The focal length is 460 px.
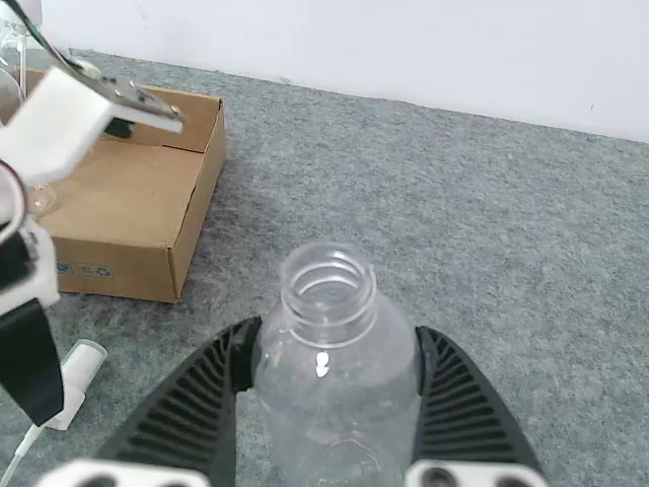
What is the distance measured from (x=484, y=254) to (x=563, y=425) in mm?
141

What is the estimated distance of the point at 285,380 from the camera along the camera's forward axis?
11.0 cm

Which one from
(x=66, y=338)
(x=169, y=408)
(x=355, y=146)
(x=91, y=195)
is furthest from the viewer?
(x=355, y=146)

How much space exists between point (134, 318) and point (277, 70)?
328 millimetres

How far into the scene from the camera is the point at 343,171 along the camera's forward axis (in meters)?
0.417

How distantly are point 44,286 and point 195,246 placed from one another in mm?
165

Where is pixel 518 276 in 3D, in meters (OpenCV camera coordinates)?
(0.149, 0.026, 0.369)

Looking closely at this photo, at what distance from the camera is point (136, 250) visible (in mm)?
249

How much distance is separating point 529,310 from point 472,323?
0.053 m

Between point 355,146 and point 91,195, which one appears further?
point 355,146

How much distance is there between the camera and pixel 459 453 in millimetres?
83

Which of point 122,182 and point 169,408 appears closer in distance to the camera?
point 169,408

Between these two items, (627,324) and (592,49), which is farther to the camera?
(592,49)

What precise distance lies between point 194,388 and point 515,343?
0.917 feet

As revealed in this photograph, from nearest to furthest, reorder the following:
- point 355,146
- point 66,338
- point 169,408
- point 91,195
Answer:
point 169,408 < point 66,338 < point 91,195 < point 355,146

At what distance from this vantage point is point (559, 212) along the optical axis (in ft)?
1.428

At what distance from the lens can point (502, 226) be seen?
1.332ft

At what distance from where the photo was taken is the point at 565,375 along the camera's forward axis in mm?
314

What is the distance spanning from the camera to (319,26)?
1.532 ft

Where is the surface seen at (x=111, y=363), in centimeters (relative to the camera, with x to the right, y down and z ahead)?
(-12.7, 6.8, 26.1)

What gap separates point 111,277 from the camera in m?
0.270

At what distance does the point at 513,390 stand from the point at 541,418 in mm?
22

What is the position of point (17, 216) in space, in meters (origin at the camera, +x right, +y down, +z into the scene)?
(-0.099, -0.009, 0.144)
